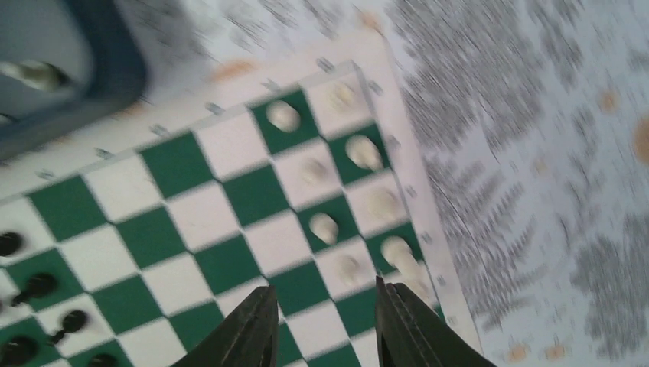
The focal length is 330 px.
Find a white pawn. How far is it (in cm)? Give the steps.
Location: (282, 115)
Endpoints: (270, 103), (296, 129)
Apparent span = sqrt((296 - 270)**2 + (129 - 103)**2) = 37 px
Actual span ~ 2.3 cm
Depth = focal length * actual span / apparent span = 330 * 2.3 / 37 = 20.5 cm
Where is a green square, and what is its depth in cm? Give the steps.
Location: (63, 202)
Endpoints: (55, 183), (80, 233)
Apparent span = sqrt((80 - 55)**2 + (233 - 183)**2) = 56 px
Actual span ~ 3.4 cm
Depth = focal length * actual span / apparent span = 330 * 3.4 / 56 = 20.0 cm
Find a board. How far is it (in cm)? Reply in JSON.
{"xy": [165, 229], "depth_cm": 21.5}
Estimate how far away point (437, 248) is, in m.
0.240
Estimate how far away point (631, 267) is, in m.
0.265
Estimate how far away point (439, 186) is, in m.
0.233
